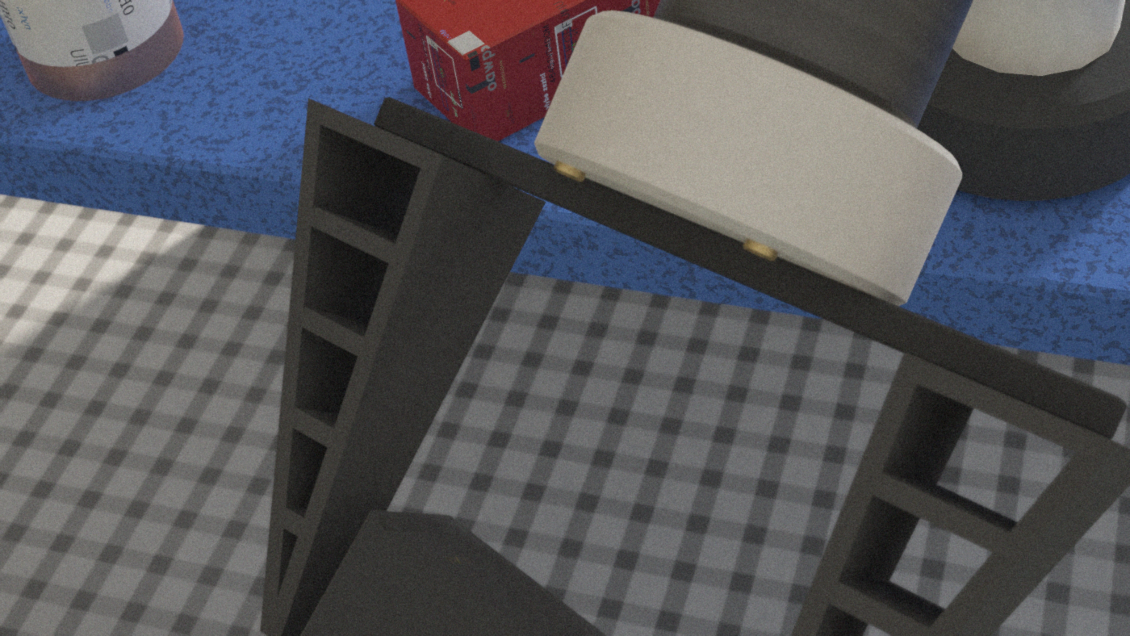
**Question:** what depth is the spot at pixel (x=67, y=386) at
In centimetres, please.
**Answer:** 156.8

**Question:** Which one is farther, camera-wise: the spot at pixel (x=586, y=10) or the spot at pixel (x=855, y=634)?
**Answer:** spot at pixel (x=586, y=10)

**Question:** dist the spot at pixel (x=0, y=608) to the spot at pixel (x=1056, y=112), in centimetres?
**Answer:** 119.6

